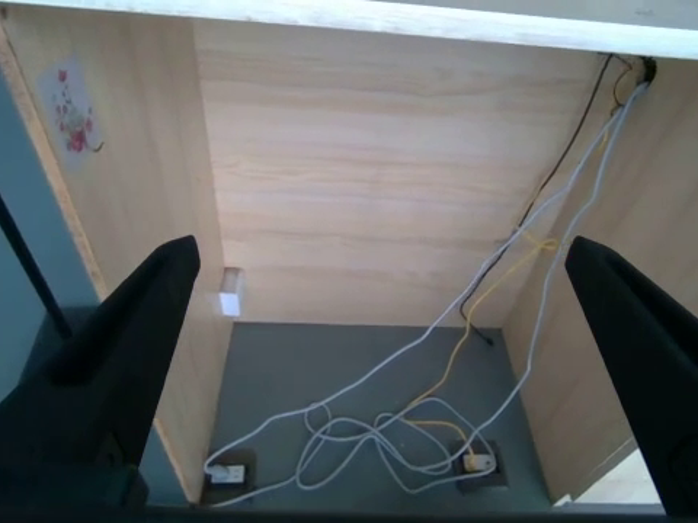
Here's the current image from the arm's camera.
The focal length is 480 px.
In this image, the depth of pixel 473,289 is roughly 120 centimeters.
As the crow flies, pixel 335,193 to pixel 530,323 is 57 centimeters.
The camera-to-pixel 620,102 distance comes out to 84 centimeters.
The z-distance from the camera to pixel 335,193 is 99 centimeters.
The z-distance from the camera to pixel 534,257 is 113 centimeters.
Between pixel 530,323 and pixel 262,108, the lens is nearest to pixel 262,108.
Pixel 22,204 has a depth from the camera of 132 centimeters.
